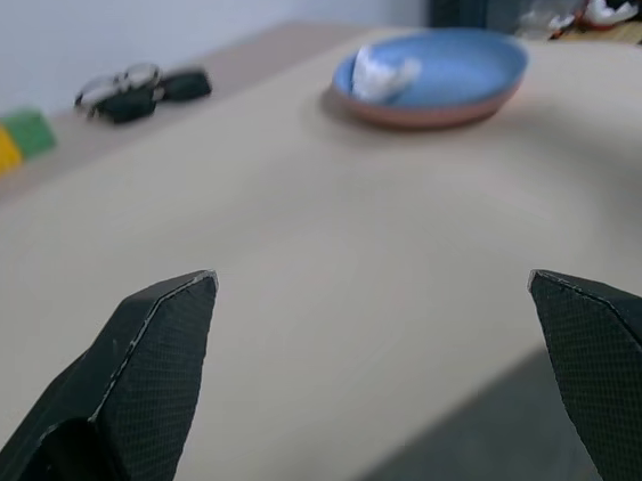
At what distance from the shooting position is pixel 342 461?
0.630 feet

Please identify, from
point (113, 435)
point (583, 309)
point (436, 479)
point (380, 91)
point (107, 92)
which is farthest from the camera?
point (107, 92)

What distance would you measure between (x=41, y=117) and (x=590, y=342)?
1.964 feet

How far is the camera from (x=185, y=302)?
0.085 m

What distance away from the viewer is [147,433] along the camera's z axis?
0.219 ft

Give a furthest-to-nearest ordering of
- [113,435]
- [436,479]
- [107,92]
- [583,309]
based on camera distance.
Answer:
[107,92]
[436,479]
[583,309]
[113,435]

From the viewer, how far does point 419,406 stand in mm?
209

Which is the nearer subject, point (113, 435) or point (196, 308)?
point (113, 435)

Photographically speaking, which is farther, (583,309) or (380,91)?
(380,91)

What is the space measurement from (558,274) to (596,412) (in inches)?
1.22

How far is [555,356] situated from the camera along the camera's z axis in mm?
92

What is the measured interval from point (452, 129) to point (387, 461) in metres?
0.328

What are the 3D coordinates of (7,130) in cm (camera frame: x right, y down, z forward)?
(-34.4, -12.1, 50.0)

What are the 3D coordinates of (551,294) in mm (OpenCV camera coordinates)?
(48, 11, 93)

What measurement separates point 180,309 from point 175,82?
58.4 cm

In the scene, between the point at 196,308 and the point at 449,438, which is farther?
the point at 449,438

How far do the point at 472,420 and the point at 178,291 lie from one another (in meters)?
0.165

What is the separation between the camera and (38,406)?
6.0 cm

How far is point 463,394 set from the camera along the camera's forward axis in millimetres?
210

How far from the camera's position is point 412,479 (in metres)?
0.183

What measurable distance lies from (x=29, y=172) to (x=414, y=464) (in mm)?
512

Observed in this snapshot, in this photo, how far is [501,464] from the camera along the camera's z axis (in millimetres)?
182

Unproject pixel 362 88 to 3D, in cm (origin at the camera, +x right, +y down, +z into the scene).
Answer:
(4.3, -15.9, 47.1)
